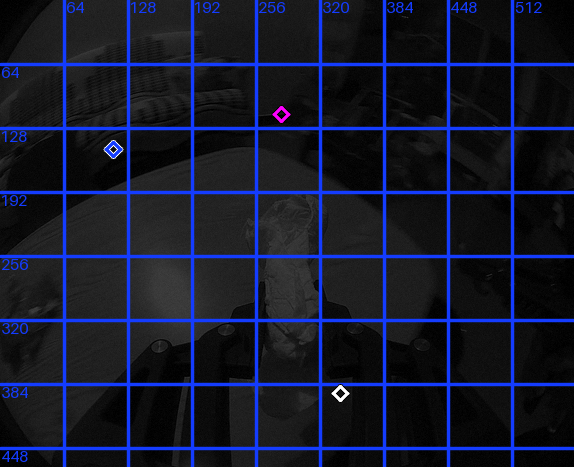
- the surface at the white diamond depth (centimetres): 16.5
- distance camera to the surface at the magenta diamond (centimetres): 205.8
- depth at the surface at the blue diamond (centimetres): 63.0
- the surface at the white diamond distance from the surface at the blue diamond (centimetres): 101.3
